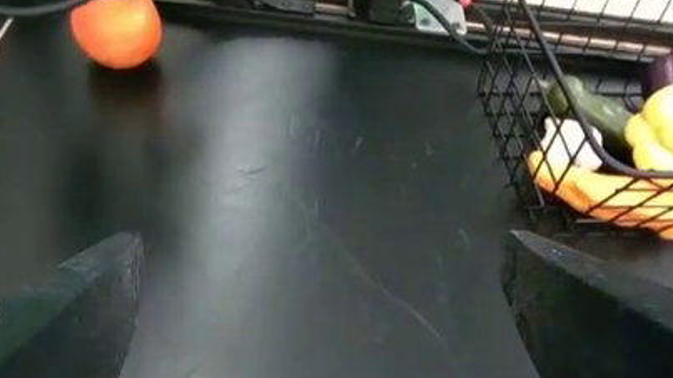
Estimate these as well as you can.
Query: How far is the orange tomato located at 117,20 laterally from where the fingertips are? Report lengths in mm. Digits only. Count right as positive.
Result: -147
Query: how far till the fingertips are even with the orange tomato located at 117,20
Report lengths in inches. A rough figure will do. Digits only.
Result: 14
